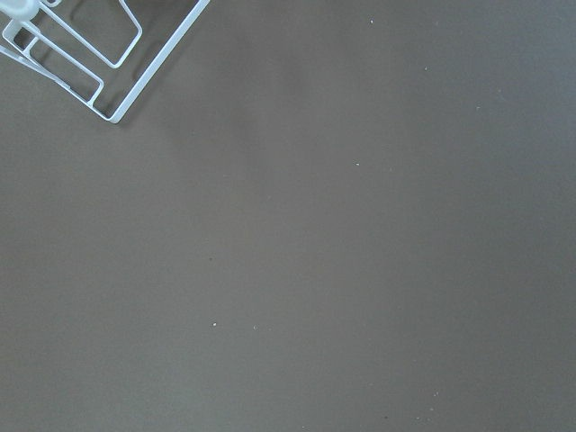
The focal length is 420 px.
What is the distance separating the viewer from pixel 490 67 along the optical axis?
38.7 centimetres

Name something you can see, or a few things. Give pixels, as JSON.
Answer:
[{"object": "wire rack", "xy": [161, 61]}]

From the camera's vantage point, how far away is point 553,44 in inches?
15.13

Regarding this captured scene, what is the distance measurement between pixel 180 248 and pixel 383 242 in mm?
192

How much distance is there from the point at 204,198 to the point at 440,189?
0.221 metres

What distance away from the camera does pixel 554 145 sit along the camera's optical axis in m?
0.387

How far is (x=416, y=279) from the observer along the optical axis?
393 millimetres

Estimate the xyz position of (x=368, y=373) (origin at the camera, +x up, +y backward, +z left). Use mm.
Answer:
(-147, -396, -76)

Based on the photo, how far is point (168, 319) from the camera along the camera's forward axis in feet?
1.313

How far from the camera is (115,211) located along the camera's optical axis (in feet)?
1.310

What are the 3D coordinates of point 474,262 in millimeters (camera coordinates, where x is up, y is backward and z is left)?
(-41, -391, -174)

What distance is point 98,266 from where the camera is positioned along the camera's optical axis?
40.1cm

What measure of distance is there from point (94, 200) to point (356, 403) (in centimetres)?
31.6

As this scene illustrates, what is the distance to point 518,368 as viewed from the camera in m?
0.393

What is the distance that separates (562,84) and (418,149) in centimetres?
14.6
